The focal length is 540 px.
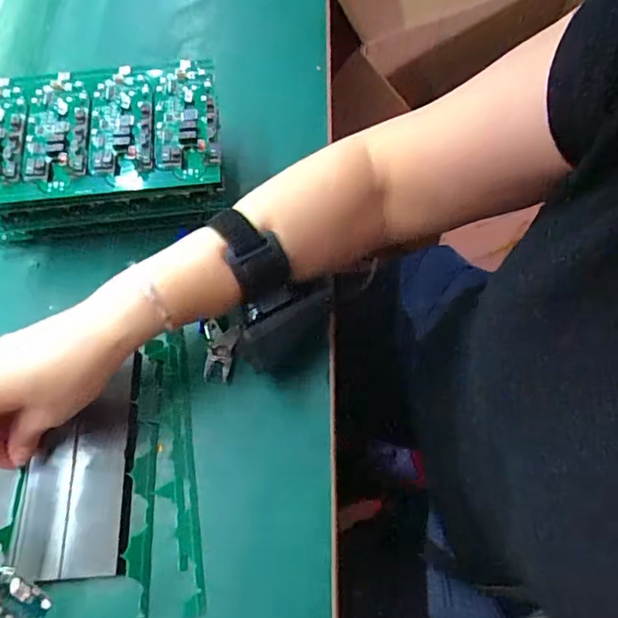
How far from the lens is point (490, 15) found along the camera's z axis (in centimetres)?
111.4

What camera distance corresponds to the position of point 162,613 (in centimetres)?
33.3

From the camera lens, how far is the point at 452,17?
42.67 inches

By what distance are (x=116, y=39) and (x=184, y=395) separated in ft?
2.100

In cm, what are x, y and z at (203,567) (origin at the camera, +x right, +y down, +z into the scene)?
(-6.7, 16.3, 34.6)

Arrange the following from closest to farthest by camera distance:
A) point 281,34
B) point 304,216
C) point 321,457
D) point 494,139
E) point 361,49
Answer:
1. point 494,139
2. point 304,216
3. point 321,457
4. point 281,34
5. point 361,49

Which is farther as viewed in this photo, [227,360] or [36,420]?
[227,360]

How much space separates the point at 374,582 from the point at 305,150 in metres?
0.774

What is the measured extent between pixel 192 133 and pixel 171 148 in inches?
0.76

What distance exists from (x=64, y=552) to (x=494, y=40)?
125.8 cm

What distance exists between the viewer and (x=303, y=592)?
34.8cm

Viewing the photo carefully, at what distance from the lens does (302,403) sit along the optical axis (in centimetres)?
39.7

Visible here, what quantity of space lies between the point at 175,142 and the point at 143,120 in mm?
32

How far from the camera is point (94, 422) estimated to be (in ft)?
1.248

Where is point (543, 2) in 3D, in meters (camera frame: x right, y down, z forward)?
(0.503, -0.658, 1.123)

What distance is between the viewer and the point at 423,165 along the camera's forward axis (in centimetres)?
32.8

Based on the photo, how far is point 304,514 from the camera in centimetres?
37.0

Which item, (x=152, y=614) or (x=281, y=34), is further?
(x=281, y=34)

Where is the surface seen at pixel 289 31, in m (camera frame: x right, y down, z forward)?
(-0.031, -0.443, 0.832)

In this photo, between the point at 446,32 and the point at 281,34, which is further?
the point at 446,32

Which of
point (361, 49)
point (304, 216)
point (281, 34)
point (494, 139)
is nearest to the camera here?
point (494, 139)

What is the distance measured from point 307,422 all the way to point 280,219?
0.151 metres

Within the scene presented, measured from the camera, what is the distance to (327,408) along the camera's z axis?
15.62 inches
